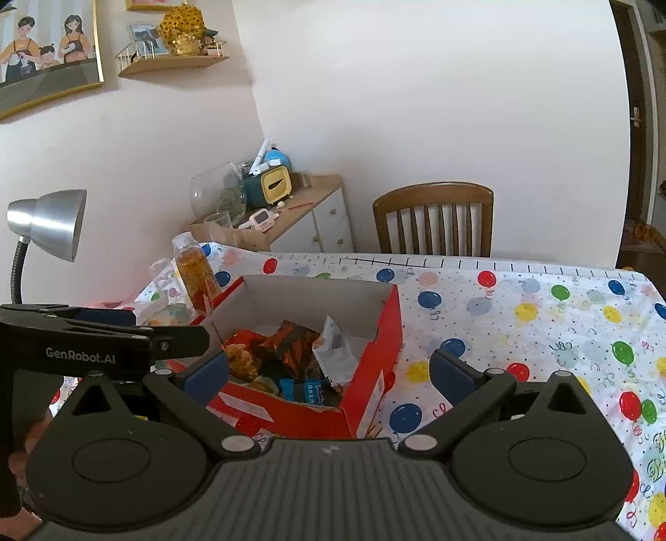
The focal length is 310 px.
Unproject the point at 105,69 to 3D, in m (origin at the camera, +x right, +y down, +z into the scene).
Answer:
(-0.660, -0.615, 0.579)

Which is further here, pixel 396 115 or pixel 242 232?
pixel 396 115

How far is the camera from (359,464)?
0.050 m

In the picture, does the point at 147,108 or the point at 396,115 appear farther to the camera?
the point at 396,115

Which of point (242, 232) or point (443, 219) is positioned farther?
point (443, 219)

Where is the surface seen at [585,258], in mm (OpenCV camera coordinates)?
(1076, -82, 980)

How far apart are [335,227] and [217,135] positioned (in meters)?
0.599

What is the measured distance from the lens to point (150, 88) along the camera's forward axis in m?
0.746

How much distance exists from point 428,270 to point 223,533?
0.610 metres

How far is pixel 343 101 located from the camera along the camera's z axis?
1090 mm

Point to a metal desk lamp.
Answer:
(50, 225)

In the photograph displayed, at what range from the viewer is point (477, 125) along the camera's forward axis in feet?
3.080

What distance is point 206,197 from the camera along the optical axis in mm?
929

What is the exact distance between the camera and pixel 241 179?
103.9 cm

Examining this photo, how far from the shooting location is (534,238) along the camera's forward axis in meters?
1.053

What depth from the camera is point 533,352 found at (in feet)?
1.191

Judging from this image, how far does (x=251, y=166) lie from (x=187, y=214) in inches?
14.47

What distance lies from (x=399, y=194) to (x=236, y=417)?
2.849 ft
